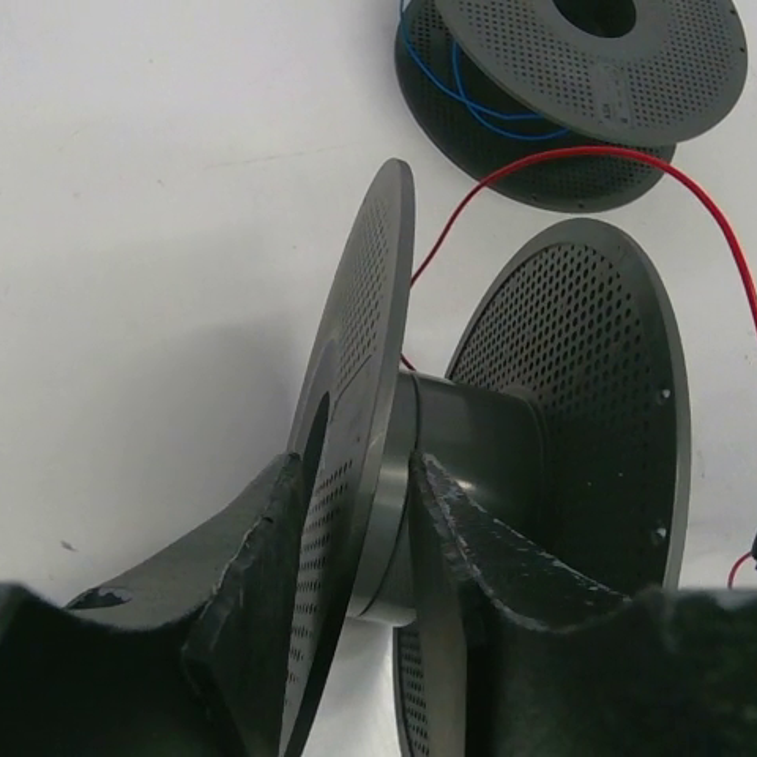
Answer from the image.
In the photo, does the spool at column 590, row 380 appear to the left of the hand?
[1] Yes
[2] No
[2]
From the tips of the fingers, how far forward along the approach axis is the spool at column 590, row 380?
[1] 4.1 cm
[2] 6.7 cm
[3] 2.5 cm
[1]
